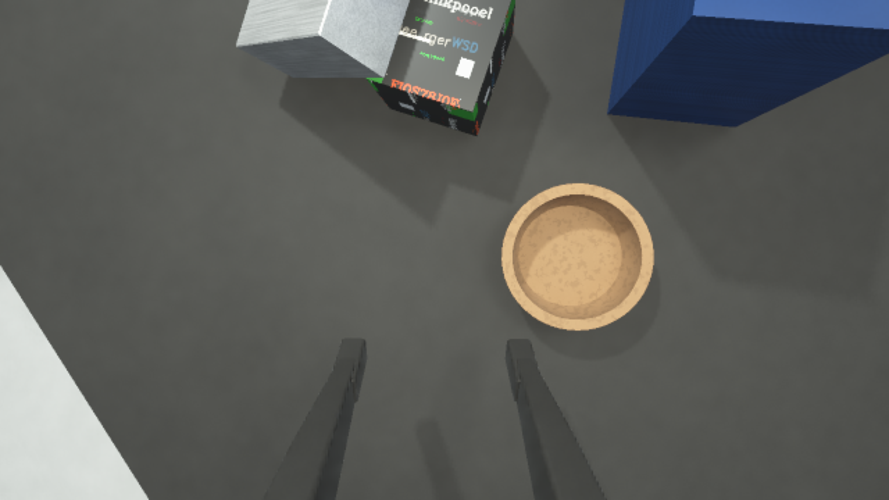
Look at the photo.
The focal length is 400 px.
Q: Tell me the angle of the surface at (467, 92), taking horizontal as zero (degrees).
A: 0
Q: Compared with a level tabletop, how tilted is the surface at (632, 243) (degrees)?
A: 79
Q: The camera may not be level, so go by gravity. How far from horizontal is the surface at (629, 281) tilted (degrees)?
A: 79
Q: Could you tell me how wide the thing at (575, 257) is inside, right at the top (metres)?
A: 0.053
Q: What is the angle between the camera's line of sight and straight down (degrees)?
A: 7
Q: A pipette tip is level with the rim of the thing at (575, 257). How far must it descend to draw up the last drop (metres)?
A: 0.016
